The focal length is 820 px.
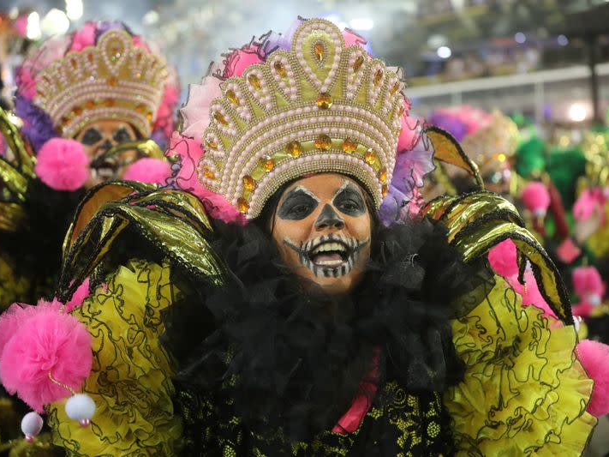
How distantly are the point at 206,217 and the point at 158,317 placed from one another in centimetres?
35

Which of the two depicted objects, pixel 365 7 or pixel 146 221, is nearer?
pixel 146 221

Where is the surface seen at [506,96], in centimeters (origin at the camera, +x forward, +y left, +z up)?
(1219, -302, 197)

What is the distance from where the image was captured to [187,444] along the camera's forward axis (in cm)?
215

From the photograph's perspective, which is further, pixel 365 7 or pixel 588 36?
pixel 365 7

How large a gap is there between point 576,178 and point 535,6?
714 cm

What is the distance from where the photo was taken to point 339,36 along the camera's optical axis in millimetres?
2149

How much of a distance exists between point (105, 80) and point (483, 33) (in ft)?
39.2

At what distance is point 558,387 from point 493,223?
0.46 meters

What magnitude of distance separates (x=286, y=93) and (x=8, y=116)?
1914 millimetres

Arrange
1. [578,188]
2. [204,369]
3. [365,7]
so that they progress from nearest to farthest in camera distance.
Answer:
[204,369] < [578,188] < [365,7]

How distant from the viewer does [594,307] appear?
5.56 meters

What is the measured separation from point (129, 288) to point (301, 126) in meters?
0.62

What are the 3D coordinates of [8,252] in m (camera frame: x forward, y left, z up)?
(3.43, 1.23, -0.10)

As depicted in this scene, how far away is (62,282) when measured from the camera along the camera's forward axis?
2308 mm

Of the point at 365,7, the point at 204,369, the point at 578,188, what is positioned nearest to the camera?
the point at 204,369

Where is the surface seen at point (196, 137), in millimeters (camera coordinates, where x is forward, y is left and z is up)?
(2341, 308, 259)

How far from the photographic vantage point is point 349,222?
85.3 inches

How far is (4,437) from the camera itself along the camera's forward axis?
11.0 ft

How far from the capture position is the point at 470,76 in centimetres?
1280

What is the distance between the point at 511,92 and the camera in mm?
12147

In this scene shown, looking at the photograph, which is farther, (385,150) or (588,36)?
(588,36)

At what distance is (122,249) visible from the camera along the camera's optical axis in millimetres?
2396
